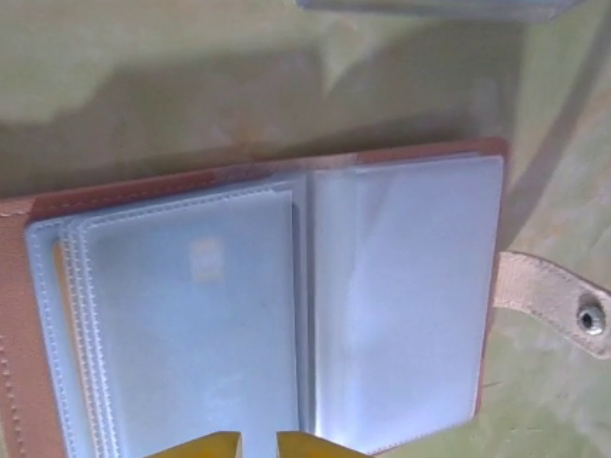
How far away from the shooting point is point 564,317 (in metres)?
0.19

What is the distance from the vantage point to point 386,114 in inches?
6.68

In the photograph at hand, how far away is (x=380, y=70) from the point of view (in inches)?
6.47

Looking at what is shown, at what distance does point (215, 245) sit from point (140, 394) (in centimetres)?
4.0

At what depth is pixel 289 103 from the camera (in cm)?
14.9

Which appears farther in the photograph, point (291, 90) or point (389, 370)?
point (389, 370)

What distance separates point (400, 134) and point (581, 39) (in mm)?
90

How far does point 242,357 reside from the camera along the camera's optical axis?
0.467 ft

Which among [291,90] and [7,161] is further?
[291,90]

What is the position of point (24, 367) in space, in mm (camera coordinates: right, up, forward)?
(-63, -31, 119)

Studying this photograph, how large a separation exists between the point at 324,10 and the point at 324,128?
3.0 centimetres

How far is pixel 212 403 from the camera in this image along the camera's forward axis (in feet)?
0.46

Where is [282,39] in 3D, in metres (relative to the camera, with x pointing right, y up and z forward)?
(-0.006, 0.048, 0.144)

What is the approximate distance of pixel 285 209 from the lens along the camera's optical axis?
0.460ft

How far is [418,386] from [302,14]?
0.12 metres

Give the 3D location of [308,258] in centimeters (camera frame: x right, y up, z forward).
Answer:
(0.1, -0.8, 15.1)

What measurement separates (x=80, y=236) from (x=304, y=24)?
7.9cm

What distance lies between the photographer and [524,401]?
0.26 meters

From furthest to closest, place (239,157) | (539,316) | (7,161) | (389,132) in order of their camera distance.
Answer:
(539,316)
(389,132)
(239,157)
(7,161)

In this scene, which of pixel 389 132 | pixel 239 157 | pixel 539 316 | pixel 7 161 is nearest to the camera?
pixel 7 161

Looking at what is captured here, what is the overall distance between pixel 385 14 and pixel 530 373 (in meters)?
0.17

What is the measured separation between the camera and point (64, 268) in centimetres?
11.5

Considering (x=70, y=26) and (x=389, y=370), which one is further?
(x=389, y=370)
